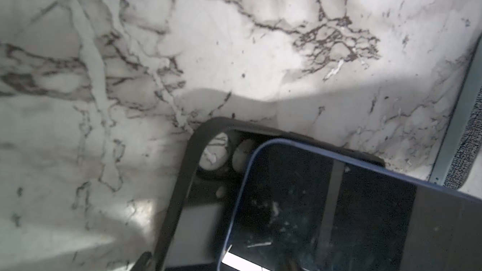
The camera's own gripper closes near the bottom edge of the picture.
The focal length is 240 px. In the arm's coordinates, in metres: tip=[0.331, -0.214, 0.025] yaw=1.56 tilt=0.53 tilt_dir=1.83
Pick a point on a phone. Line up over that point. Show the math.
Phone: pixel (396, 244)
Where the gripper would land: (198, 247)
Offset right in the image ≈ 0.078 m
Offset up in the image ≈ -0.002 m
Image right, in the arm's axes = (cos(yaw), sin(yaw)) = (cos(1.56), sin(1.56)) = (0.011, 1.000)
Image up, in the arm's axes = (-sin(yaw), cos(yaw)) = (-1.000, 0.011)
Move = offset right × image right + offset up × image up = 0.078 × (0.011, 1.000) + (-0.002) × (-1.000, 0.011) = (0.003, 0.078) m
Goal = tip + move = (0.331, -0.214) + (0.003, 0.078) = (0.334, -0.136) m
Distance to move = √(0.003² + 0.078²) = 0.078 m
Lined up before moving (within 0.02 m)? 0.078 ≥ 0.02, so no
